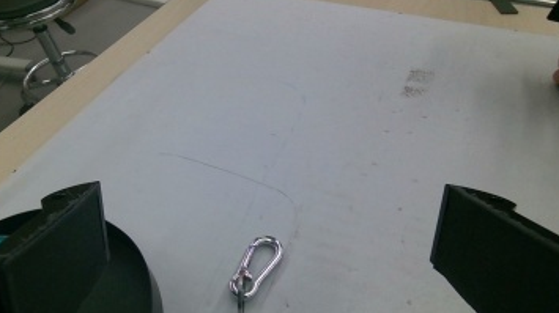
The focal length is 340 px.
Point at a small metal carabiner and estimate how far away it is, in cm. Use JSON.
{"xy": [243, 276], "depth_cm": 21.6}
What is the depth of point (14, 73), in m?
1.53
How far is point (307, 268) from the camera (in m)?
0.22
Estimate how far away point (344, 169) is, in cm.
27.6
